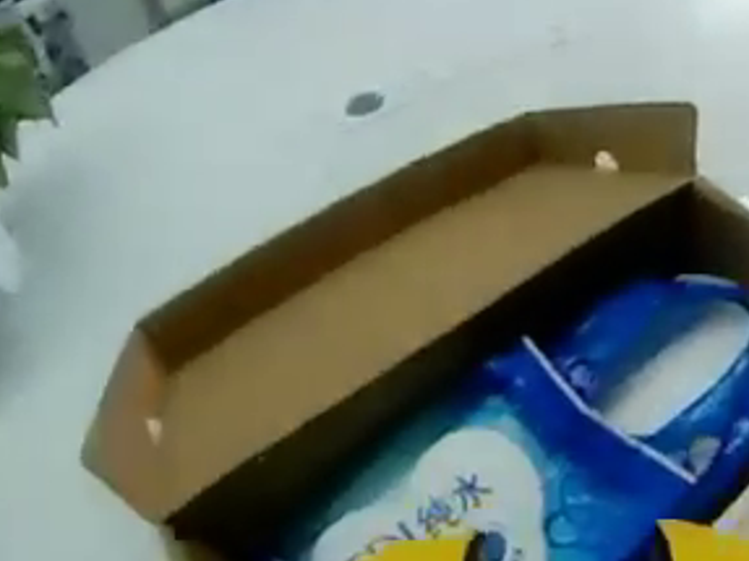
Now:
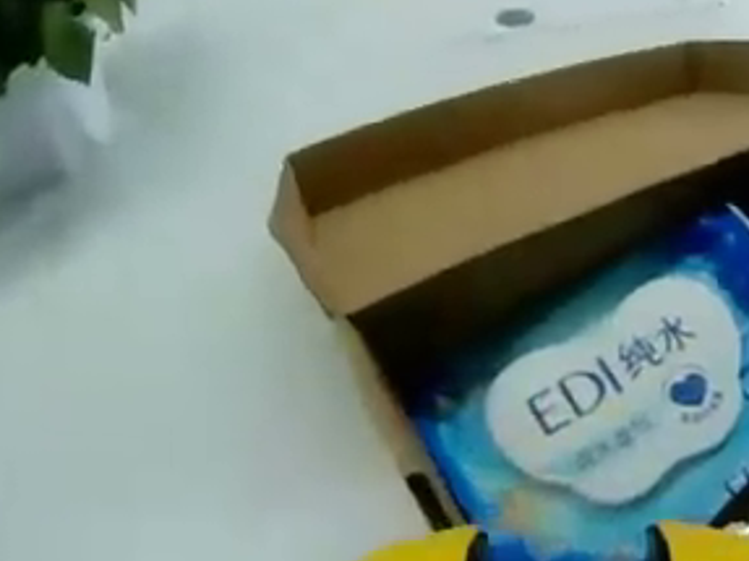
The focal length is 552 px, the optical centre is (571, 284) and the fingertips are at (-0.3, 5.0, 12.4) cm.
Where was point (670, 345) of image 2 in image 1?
[466, 504]
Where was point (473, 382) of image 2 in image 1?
[299, 546]
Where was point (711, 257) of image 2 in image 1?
[510, 399]
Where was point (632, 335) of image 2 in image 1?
[429, 496]
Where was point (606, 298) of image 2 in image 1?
[405, 458]
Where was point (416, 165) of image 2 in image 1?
[257, 304]
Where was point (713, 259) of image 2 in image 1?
[513, 401]
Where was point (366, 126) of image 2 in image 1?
[202, 279]
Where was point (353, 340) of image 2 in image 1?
[174, 543]
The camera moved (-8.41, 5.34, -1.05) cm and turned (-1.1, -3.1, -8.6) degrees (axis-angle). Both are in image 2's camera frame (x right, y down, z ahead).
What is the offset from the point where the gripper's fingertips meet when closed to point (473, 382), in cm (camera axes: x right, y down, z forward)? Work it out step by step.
Match in image 1: (299, 546)
Lens distortion: too large to triangulate
Depth by eye ≈ 22.1 cm
Right of the camera = (x − centre x) × depth ÷ focal length = (473 − 571) × 22.1 ÷ 552 = -3.9 cm
Down from the camera = (y − centre y) × depth ÷ focal length = (382 − 284) × 22.1 ÷ 552 = 3.9 cm
From the fingertips = (right, down, depth) − fingertips = (-3.9, 3.9, 22.1) − (-0.3, 5.0, 12.4) = (-3.6, -1.1, 9.7) cm
Between the fingers? no
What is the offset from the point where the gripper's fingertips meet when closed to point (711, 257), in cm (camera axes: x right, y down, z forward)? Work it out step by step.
Match in image 1: (510, 399)
Lens distortion: small
Corrected for the turn = (510, 399) rotated by (1.1, 3.1, 8.6) degrees = (525, 379)
Disparity in x = 525 − 711 = -186 px
Pixels from centre = 525 − 571 = -46 px
Depth = (focal length × move right − pixels from centre × move ahead) ÷ disparity = (552 × (-8.41) − (-46) × (-1.05)) ÷ (-186) = (-4642.32 − 48.3) ÷ (-186) = -4690.62 ÷ (-186) = 25.2 cm
Right of the camera = (x − centre x) × depth ÷ focal length = (711 − 571) × 25.2 ÷ 552 = 6.4 cm
Down from the camera = (y − centre y) × depth ÷ focal length = (257 − 284) × 25.2 ÷ 552 = -1.2 cm
From the fingertips = (right, down, depth) − fingertips = (6.4, -1.2, 25.2) − (-0.3, 5.0, 12.4) = (6.7, -6.2, 12.8) cm
Between the fingers? no
